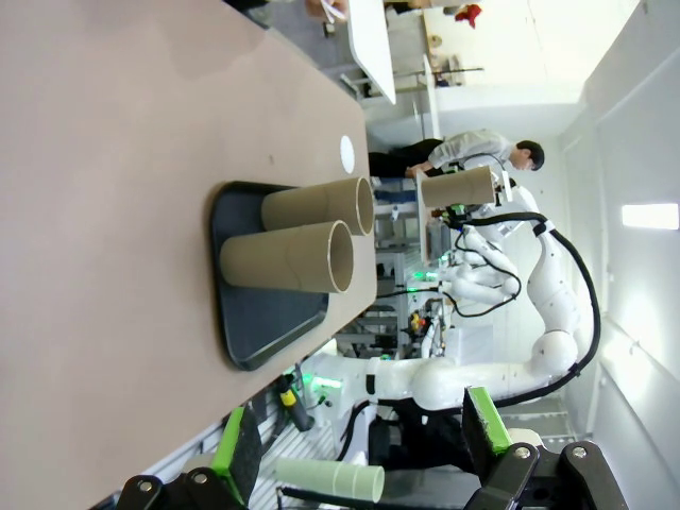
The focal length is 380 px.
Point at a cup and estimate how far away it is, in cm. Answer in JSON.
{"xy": [345, 201], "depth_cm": 51.7}
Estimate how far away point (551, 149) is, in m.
4.175
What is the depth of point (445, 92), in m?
3.573
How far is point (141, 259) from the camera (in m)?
0.363
